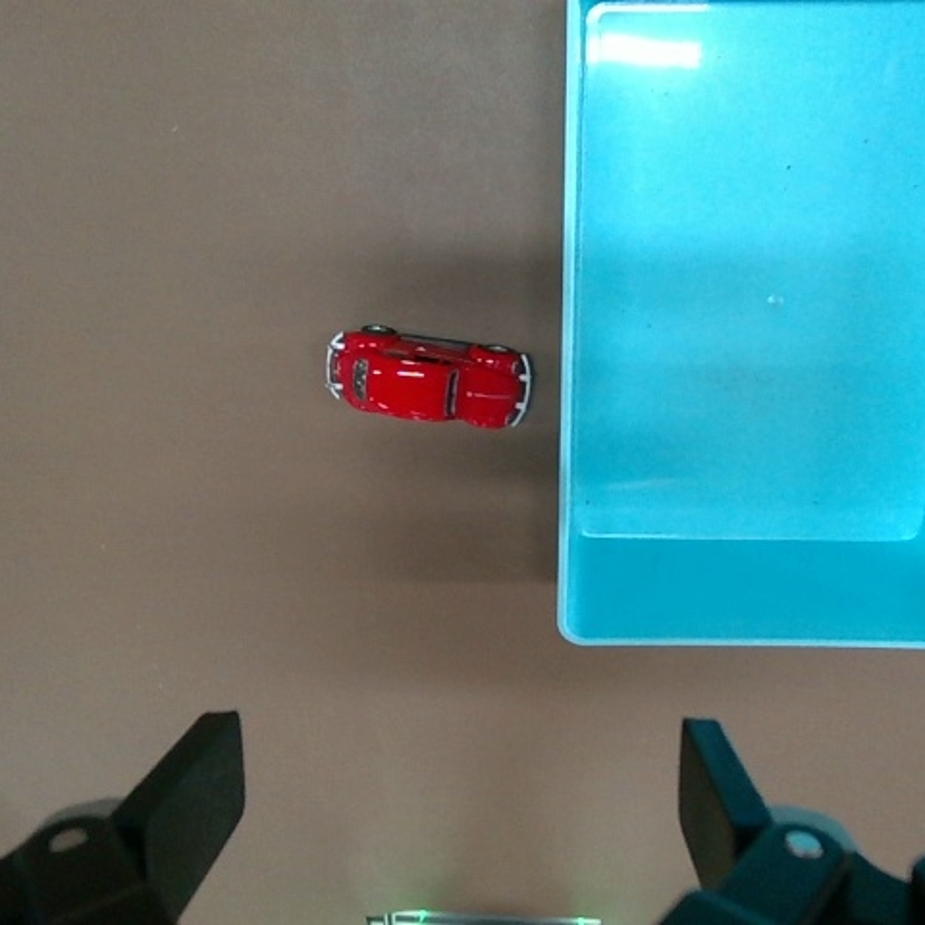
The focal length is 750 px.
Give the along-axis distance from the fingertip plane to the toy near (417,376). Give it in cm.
approx. 24.6 cm
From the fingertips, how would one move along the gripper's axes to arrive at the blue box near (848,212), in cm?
19.0 cm right, 16.7 cm up, 25.2 cm forward
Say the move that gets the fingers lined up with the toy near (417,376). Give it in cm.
4.0 cm left, 7.9 cm up
